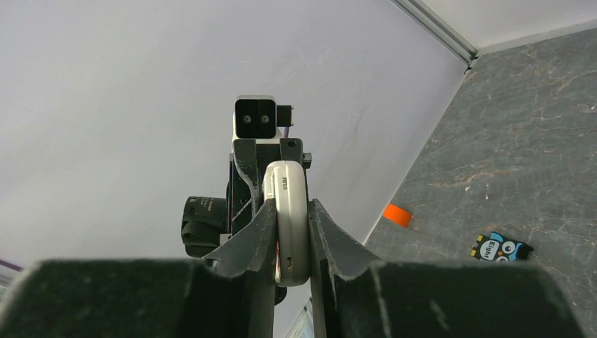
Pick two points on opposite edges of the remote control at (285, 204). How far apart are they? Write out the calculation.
Actual size ~ 5.1 cm
Edge pixels: (281, 161), (295, 285)
Apparent size = sqrt((295 - 281)**2 + (285 - 161)**2) = 125 px
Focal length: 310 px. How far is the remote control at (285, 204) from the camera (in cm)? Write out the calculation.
Distance from the camera = focal length * actual size / apparent size = 310 * 5.1 / 125 = 12.6 cm
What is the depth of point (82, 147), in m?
0.64
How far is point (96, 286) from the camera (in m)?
0.03
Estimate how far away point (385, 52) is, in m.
0.75
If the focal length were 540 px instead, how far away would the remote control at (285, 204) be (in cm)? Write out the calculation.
Distance from the camera = focal length * actual size / apparent size = 540 * 5.1 / 125 = 22.0 cm
